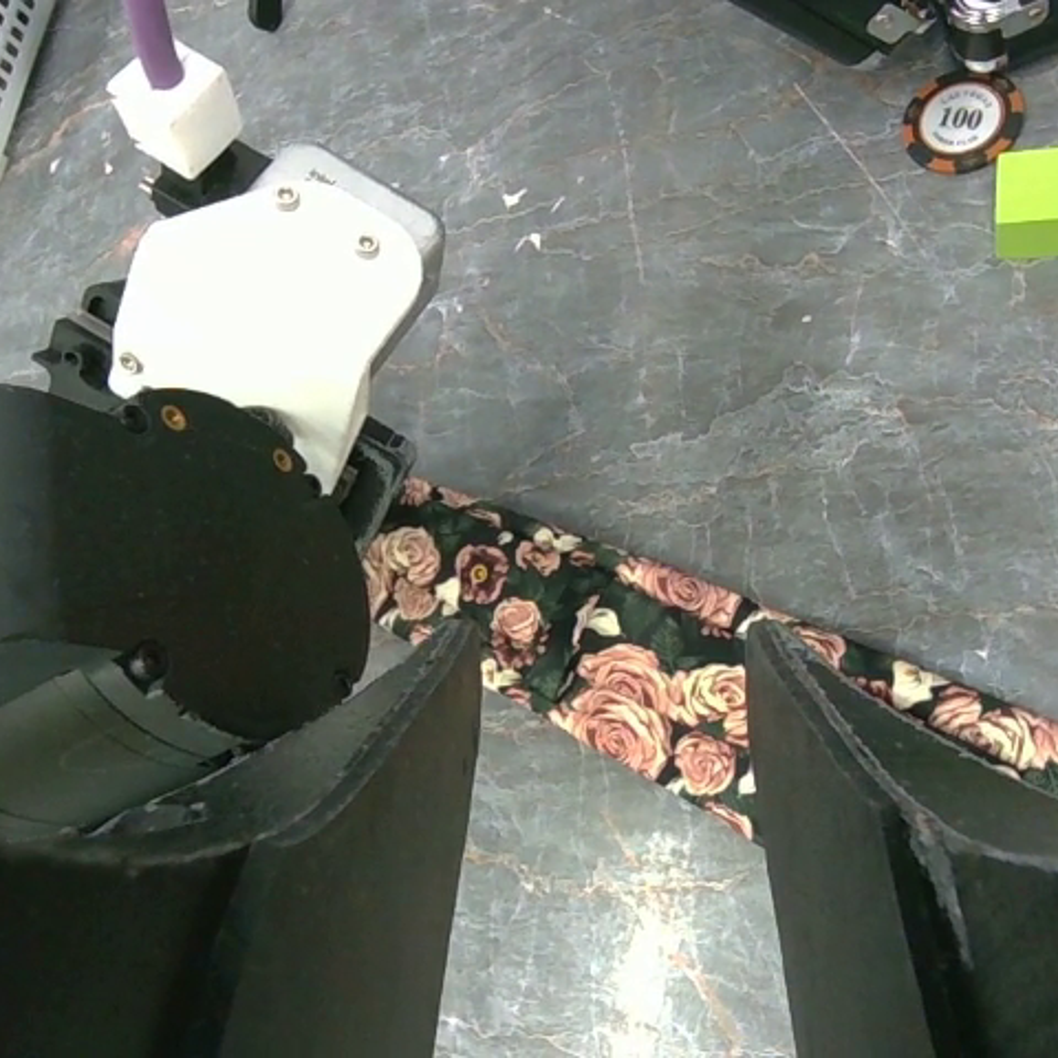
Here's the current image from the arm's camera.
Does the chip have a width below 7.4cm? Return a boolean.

True

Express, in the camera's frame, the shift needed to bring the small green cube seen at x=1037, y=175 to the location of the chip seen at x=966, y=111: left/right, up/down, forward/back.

0.8cm left, 3.6cm up, 3.7cm forward.

